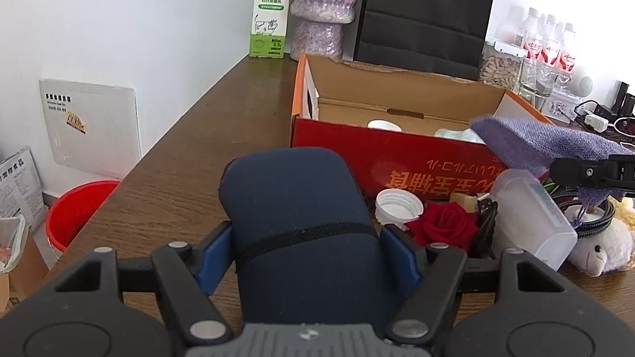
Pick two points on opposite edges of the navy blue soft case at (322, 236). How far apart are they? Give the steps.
Real size: about 5.6 cm
Edges: (231, 255), (372, 227)
Apparent size = sqrt((372 - 231)^2 + (255 - 227)^2) = 144 px
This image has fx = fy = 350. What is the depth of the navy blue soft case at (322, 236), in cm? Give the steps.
Distance = focal length * real size / apparent size = 350 * 5.6 / 144 = 13.6 cm
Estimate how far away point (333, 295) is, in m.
0.11
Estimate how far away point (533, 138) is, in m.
0.22
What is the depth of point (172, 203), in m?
0.27
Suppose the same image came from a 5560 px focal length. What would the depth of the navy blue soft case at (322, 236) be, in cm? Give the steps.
Distance = focal length * real size / apparent size = 5560 * 5.6 / 144 = 216.2 cm
